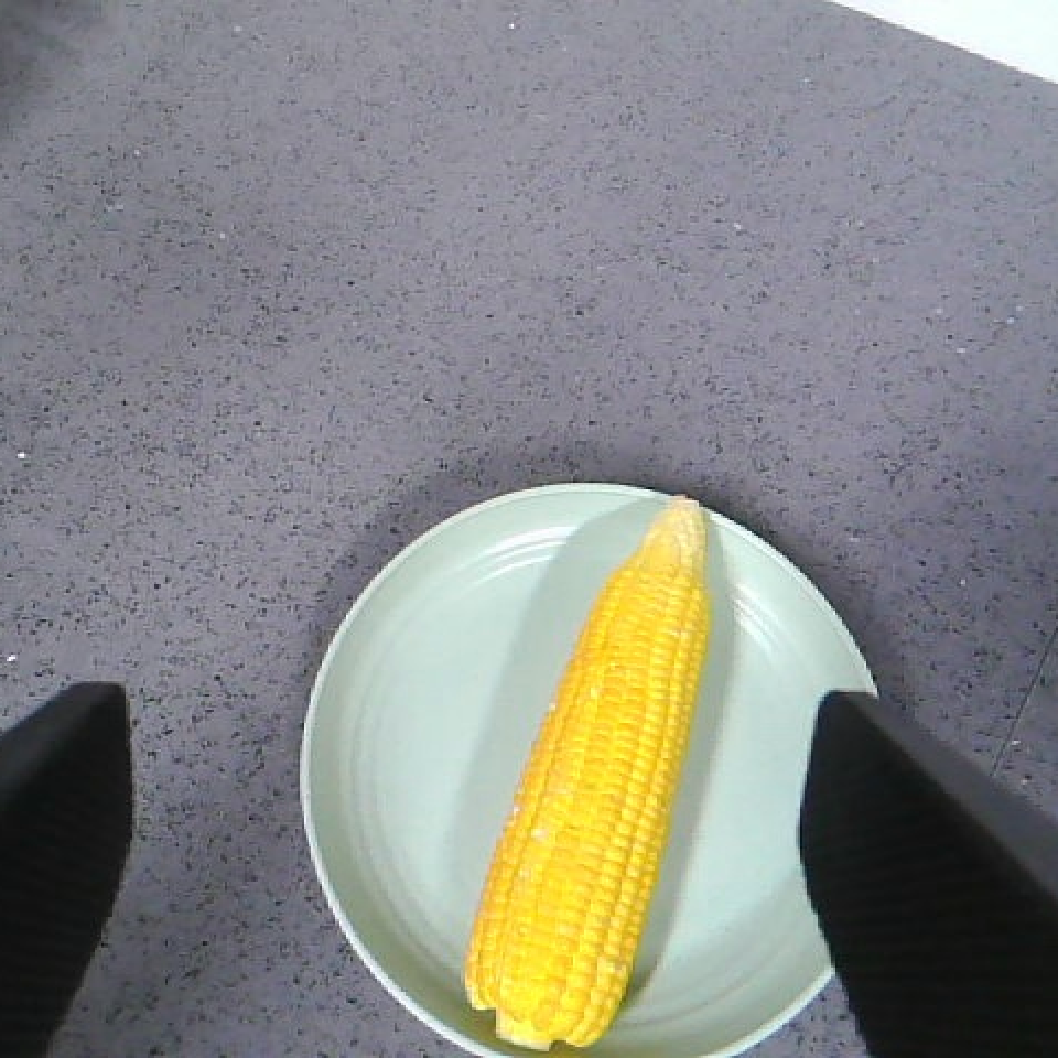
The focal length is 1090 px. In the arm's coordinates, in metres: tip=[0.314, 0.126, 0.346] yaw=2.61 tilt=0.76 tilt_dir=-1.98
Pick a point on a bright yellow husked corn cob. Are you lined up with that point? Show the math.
Bright yellow husked corn cob: at (569, 887)
Spot straight below the gripper: (547, 873)
Error right in the picture ≈ 0.007 m
Error up in the picture ≈ -0.004 m
Picture right, in the arm's axes = (cos(yaw), sin(yaw)) = (cos(2.61), sin(2.61)) = (-0.862, 0.507)
Picture up, in the arm's axes = (-sin(yaw), cos(yaw)) = (-0.507, -0.862)
Move = error right * picture right + error up * picture up = 0.007 * (-0.862, 0.507) + (-0.004) * (-0.507, -0.862) = (-0.004, 0.007) m
Goal = tip + move = (0.314, 0.126) + (-0.004, 0.007) = (0.310, 0.133) m
Length of the move = sqrt((-0.004)^2 + 0.007^2) = 0.008 m
Lined up (within 0.02 m)? 0.008 < 0.02, so yes
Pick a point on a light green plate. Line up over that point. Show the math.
Light green plate: at (446, 660)
Spot straight below the gripper: (547, 873)
Error right in the picture ≈ -0.037 m
Error up in the picture ≈ 0.075 m
Picture right, in the arm's axes = (cos(yaw), sin(yaw)) = (cos(2.61), sin(2.61)) = (-0.862, 0.507)
Picture up, in the arm's axes = (-sin(yaw), cos(yaw)) = (-0.507, -0.862)
Move = error right * picture right + error up * picture up = -0.037 * (-0.862, 0.507) + 0.075 * (-0.507, -0.862) = (-0.006, -0.083) m
Goal = tip + move = (0.314, 0.126) + (-0.006, -0.083) = (0.308, 0.043) m
Length of the move = sqrt((-0.006)^2 + (-0.083)^2) = 0.083 m
Already lined up (within 0.02 m)? 0.083 >= 0.02, so no
